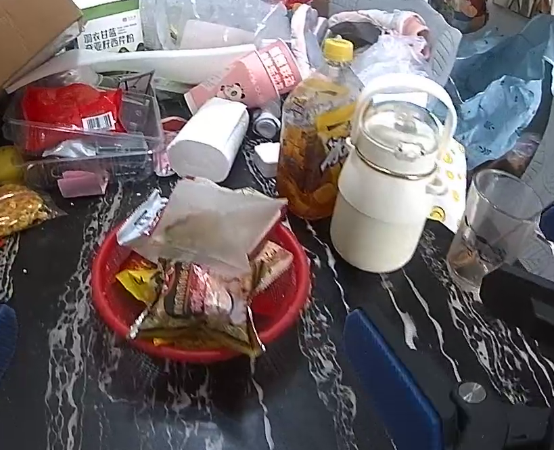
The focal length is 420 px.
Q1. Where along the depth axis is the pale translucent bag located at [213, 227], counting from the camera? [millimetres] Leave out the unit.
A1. 272

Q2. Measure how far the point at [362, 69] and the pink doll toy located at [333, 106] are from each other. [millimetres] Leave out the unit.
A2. not in the image

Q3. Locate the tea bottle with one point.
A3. [314, 142]

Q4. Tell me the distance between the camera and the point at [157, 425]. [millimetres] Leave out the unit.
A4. 278

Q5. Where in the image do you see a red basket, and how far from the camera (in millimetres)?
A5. [287, 311], 308 millimetres

